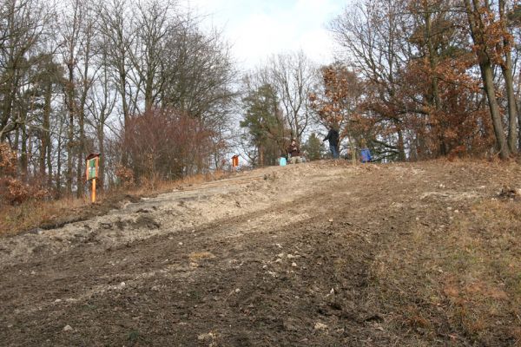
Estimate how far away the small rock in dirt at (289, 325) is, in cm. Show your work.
Edges: (282, 326), (296, 326)
Physical size ≈ 13.1 cm
Size in pixels = 296 − 282 = 14 px
Focal length ≈ 440 px
Distance from the camera = focal length × physical size / size in pixels = 440 × 13.1 / 14 = 411.7 cm
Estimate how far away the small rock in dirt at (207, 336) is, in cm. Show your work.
Edges: (197, 337), (215, 335)
Physical size ≈ 16.4 cm
Size in pixels = √((215 − 197)² + (337 − 335)²) = 18 px
Distance from the camera = focal length × physical size / size in pixels = 440 × 16.4 / 18 = 400.9 cm
